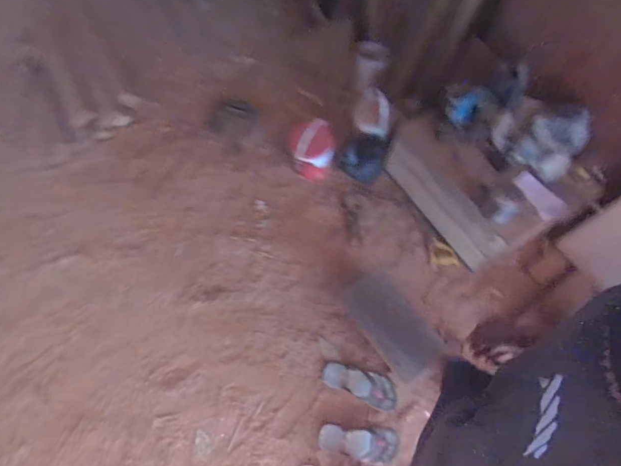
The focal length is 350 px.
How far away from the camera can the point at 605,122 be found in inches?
46.55

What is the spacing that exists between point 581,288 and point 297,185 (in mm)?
1157

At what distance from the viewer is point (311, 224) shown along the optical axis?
1.494 metres

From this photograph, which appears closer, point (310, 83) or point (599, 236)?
point (599, 236)

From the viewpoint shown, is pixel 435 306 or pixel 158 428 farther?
pixel 435 306

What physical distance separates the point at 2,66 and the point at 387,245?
1.728m

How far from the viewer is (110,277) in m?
1.308

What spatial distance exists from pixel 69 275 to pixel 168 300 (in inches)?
14.65

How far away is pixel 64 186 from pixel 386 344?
1.348 metres

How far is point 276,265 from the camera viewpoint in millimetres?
1398

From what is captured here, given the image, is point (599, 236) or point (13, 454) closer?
point (13, 454)

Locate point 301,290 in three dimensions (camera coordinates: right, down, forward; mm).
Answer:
(-36, 222, 1368)

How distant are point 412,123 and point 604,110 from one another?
60.9 cm

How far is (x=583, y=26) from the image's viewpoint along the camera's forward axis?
3.705ft

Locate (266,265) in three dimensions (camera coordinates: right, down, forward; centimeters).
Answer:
(-17.4, 12.7, 139.4)

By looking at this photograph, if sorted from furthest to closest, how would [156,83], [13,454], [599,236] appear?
[156,83], [599,236], [13,454]

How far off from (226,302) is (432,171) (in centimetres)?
96.8

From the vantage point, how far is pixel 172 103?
1623 millimetres

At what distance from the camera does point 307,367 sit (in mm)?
1251

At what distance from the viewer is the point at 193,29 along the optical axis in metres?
1.521

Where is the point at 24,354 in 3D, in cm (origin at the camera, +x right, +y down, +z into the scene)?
(-99.2, 42.1, 121.2)

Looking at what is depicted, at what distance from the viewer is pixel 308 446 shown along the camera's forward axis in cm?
114.9

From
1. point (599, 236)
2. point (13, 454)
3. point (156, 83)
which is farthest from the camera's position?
point (156, 83)
